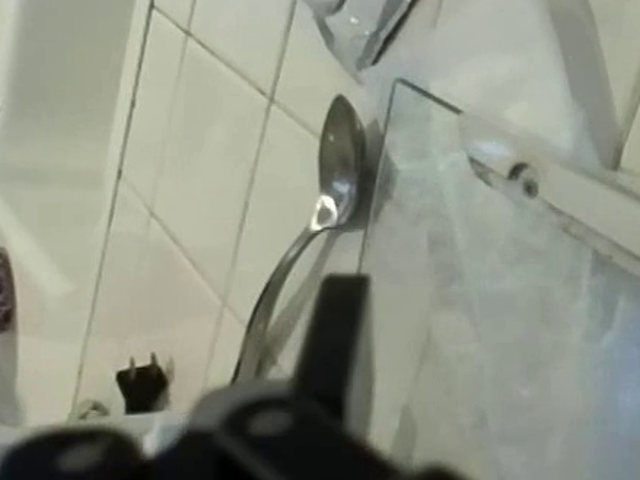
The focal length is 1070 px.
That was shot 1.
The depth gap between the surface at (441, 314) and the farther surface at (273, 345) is 12.4 centimetres.
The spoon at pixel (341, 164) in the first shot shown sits 44.6 centimetres from the camera.
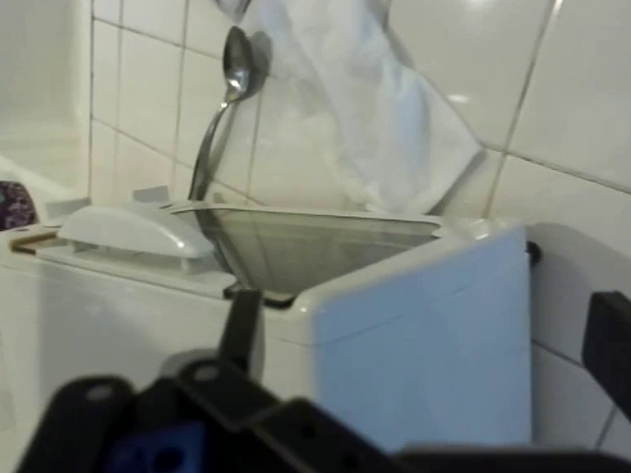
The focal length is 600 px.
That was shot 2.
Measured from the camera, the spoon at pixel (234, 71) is 51.2 centimetres away.
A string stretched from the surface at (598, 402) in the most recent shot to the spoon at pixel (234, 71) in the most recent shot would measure 37.2 centimetres.
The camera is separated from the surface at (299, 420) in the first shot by 11.8 centimetres.
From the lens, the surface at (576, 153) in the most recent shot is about 35.0 centimetres away.
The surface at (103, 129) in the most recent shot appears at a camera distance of 70.3 centimetres.
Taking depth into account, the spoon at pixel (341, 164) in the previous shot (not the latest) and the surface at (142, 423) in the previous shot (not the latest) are 13.3 centimetres apart.
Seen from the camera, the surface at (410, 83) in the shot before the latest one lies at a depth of 38.6 centimetres.
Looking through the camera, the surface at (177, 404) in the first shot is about 62.4 centimetres away.
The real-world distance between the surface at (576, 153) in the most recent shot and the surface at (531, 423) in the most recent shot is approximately 18.2 centimetres.
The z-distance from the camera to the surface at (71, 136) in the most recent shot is 103.0 centimetres.
